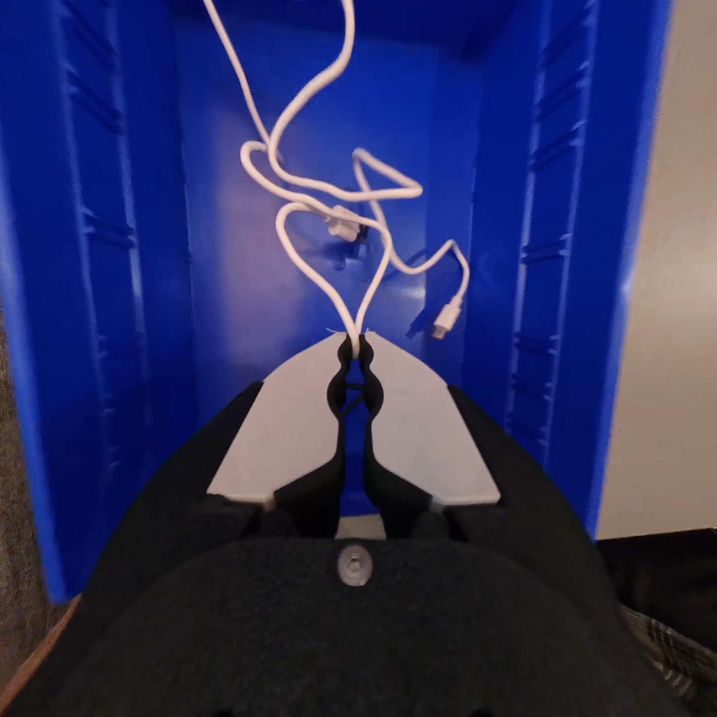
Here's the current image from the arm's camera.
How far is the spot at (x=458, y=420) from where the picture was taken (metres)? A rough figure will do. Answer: Approx. 0.08 metres
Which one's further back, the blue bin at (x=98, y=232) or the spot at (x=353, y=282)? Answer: The spot at (x=353, y=282)
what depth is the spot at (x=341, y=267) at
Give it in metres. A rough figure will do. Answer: Approx. 0.20 metres
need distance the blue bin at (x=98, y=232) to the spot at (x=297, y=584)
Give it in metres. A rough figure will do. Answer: Approx. 0.14 metres
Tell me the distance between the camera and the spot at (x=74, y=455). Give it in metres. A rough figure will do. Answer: Approx. 0.11 metres
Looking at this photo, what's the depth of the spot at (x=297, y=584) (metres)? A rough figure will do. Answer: Approx. 0.05 metres
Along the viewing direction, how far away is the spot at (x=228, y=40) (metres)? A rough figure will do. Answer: Approx. 0.16 metres
